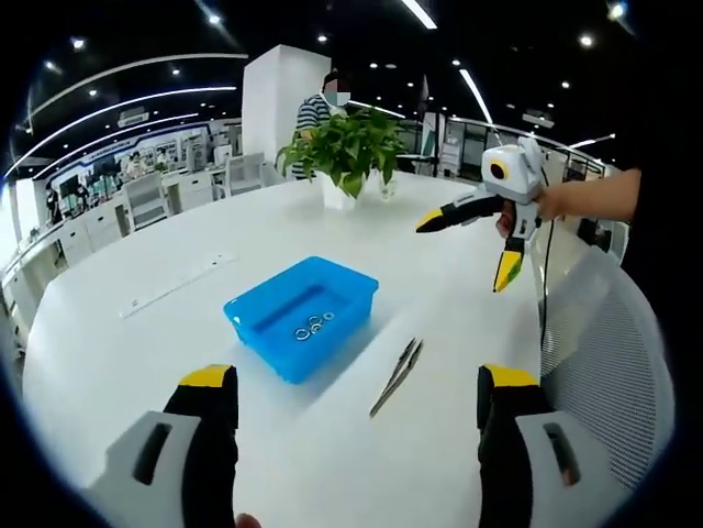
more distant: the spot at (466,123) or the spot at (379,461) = The spot at (466,123).
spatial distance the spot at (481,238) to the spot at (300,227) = 52.0 cm.
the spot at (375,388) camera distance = 22.0 cm.
